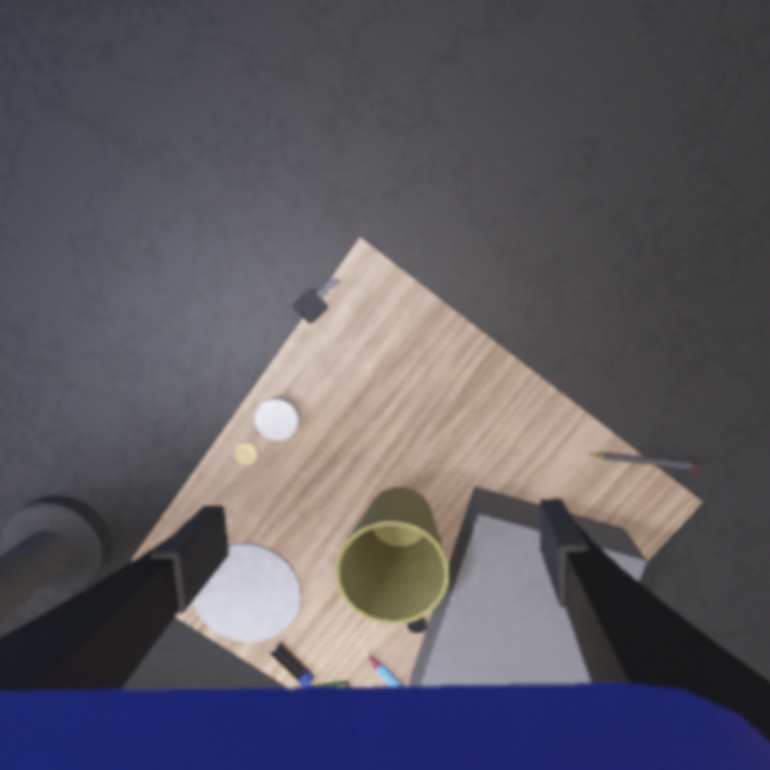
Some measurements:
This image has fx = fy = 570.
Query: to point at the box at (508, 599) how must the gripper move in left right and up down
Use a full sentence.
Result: The horizontal and vertical correction to target the box at (508, 599) is 0.069m to the right and 0.195m down.
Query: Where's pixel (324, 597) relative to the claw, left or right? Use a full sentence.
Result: To bring the tool in line with pixel (324, 597), nudge it left.
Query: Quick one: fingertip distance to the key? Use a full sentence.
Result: The Euclidean distance from the gripper fingertips to the key is 0.350m.
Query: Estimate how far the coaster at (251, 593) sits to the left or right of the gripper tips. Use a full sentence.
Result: I need to move sideways to line up with the coaster at (251, 593), and the move is 0.164m to the left.
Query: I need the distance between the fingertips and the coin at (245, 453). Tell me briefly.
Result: Straight-line range from the fingertips to the coin at (245, 453): 0.384m.
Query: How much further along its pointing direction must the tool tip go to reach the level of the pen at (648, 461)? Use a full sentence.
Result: The approach depth from the fingertips to the pen at (648, 461) is about 0.339m.
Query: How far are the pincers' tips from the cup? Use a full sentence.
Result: Right now, the cup is 0.369m from the gripper tips.
